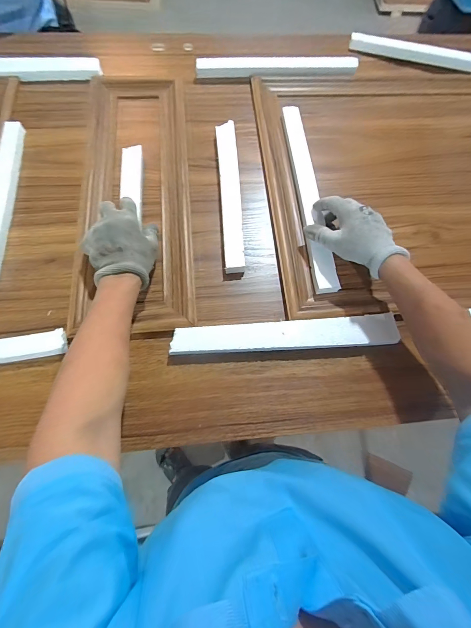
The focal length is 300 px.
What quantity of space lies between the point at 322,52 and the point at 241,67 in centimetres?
22.8

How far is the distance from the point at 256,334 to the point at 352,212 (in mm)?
219

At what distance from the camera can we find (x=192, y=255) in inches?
18.70

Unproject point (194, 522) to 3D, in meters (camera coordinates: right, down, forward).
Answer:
(-0.039, 0.198, 0.288)

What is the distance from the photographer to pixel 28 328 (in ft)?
1.431

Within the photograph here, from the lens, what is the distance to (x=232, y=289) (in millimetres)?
470

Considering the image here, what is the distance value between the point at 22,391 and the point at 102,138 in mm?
447

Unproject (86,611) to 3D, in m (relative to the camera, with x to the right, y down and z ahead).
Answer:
(-0.090, 0.179, 0.182)

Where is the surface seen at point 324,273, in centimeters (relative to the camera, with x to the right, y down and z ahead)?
(13.6, -6.2, 46.2)

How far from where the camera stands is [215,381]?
418mm

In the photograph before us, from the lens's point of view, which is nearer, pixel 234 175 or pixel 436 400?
pixel 436 400

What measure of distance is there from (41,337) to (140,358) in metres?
0.133

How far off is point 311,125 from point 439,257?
34.9 centimetres

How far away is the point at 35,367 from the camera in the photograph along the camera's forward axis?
1.359 feet

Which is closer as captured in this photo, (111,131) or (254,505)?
(254,505)

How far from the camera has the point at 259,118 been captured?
22.80 inches

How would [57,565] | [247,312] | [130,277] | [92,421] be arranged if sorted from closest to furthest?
[57,565], [92,421], [130,277], [247,312]

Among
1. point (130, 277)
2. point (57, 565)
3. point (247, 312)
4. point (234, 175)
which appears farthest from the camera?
point (234, 175)

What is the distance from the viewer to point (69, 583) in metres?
0.189

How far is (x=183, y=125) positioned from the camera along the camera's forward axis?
0.567 m

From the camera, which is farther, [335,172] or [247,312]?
[335,172]

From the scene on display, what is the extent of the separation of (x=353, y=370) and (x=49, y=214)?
1.794 feet

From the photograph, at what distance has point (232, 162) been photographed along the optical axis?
0.525 m
